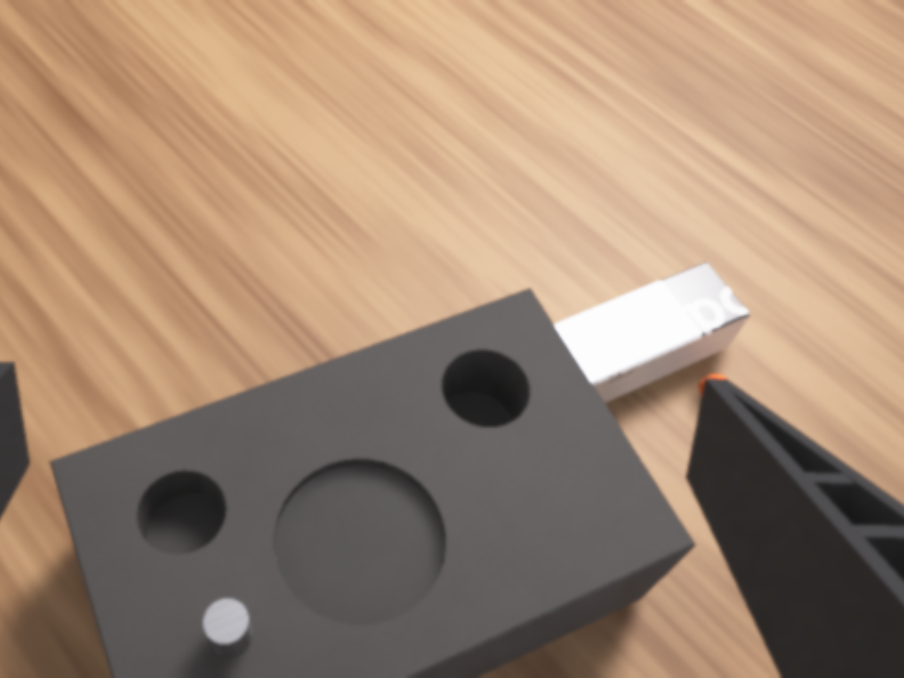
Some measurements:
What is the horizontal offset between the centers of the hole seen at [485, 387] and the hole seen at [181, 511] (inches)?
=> about 2.6 inches
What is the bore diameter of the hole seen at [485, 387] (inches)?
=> about 0.7 inches
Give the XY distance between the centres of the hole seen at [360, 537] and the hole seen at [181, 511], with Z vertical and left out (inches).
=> about 1.3 inches
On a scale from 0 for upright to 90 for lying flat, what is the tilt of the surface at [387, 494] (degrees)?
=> about 90°
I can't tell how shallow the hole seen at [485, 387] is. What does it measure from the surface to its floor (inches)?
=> about 0.7 inches
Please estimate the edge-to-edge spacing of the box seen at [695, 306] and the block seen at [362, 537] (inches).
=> about 0.2 inches
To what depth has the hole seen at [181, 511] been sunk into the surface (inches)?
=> about 0.5 inches
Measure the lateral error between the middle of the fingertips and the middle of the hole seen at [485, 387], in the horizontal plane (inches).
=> about 1.8 inches
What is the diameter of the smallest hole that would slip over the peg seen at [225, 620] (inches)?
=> about 0.3 inches
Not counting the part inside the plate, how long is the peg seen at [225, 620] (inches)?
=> about 0.4 inches
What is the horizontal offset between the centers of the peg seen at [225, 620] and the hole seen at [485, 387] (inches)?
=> about 2.8 inches
